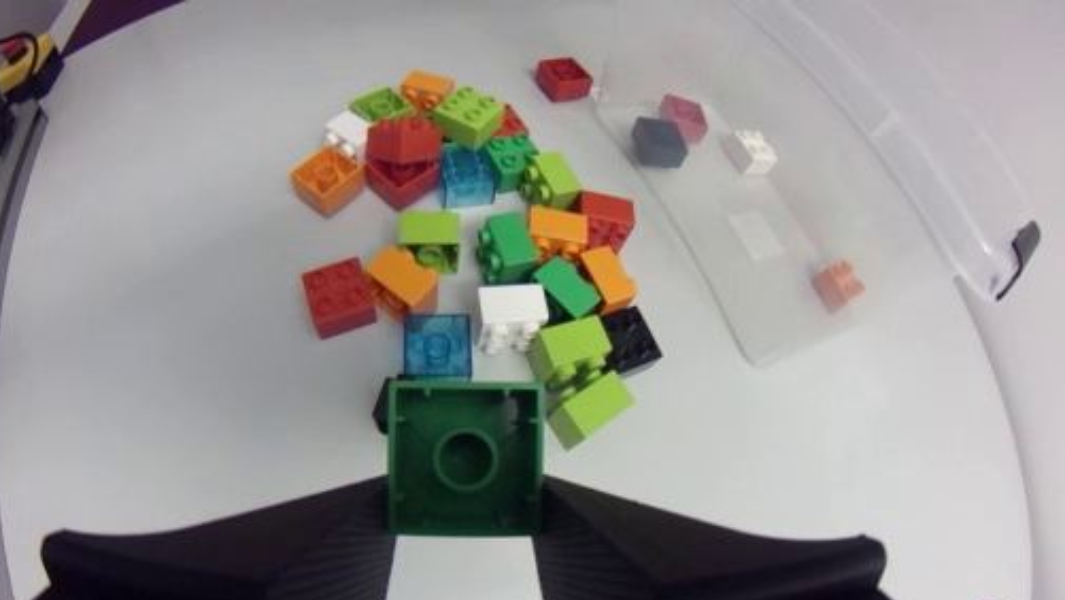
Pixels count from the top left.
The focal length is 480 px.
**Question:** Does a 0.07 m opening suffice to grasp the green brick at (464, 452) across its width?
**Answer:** Yep

